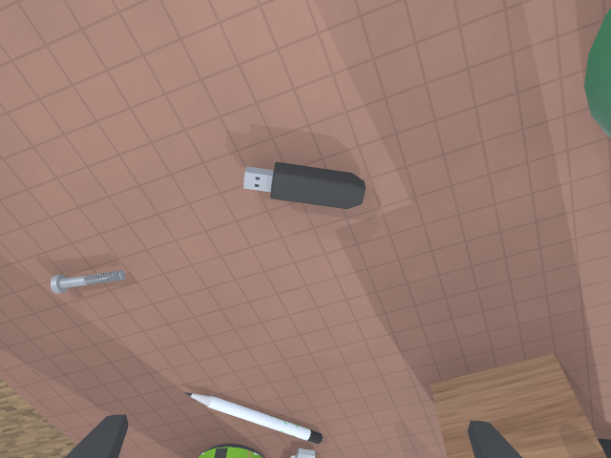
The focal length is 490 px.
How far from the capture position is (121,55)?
0.188 m

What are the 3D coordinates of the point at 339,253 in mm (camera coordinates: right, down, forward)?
(17, 12, 241)

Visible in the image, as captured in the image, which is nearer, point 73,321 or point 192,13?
point 192,13

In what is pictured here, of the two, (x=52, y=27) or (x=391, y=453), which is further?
(x=391, y=453)

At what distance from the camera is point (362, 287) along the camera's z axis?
253 millimetres

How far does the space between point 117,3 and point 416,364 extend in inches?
9.29

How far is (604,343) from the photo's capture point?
10.75 inches

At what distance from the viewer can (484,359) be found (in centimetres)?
28.3

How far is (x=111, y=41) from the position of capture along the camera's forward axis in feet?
0.607

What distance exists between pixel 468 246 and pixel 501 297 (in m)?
0.040

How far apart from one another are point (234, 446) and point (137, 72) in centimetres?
25.2

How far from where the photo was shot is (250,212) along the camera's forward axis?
0.748ft

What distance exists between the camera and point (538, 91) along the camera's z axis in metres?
0.193

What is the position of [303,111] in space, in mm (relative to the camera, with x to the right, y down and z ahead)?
(-1, -48, 199)

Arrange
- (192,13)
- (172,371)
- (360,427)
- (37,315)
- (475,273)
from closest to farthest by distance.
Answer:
(192,13)
(475,273)
(37,315)
(172,371)
(360,427)

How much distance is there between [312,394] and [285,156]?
0.164 metres

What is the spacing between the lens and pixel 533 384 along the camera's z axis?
0.884 ft
